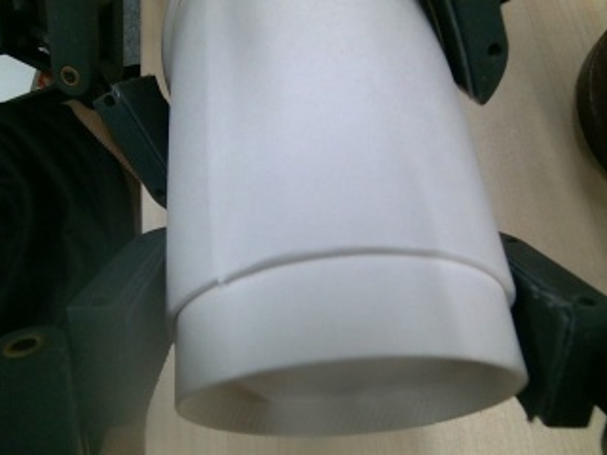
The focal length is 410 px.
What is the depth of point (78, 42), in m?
0.10
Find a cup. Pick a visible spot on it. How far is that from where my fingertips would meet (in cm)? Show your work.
Where the fingertips would meet: pixel (318, 251), depth ≈ 11.2 cm
Cup: pixel (331, 190), depth ≈ 5.6 cm
Ahead = object depth − fingertip depth = 5.6 − 11.2 = -5.6 cm
Right of the fingertips ≈ -0.3 cm
Down from the fingertips ≈ -1.1 cm
Total distance = √(ahead² + right² + down²) = √((-5.6)² + (-0.3)² + (-1.1)²) = 5.7 cm
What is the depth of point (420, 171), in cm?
6.0
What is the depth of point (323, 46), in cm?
6.7
